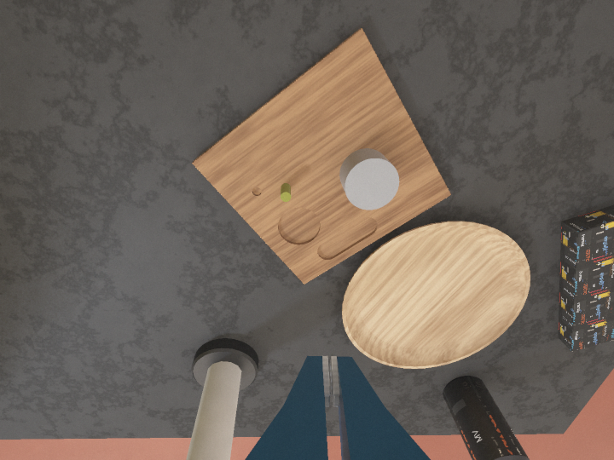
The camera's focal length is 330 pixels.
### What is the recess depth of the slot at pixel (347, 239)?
approx. 0.4 centimeters

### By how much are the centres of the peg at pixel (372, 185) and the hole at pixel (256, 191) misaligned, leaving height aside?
approx. 11.2 centimeters

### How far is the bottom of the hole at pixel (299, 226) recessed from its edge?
approx. 0.4 centimeters

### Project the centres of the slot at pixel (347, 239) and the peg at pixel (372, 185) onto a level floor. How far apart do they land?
approx. 7.9 centimeters

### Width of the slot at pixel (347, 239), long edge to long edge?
approx. 2.5 centimeters

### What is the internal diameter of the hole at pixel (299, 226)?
approx. 4.6 centimeters

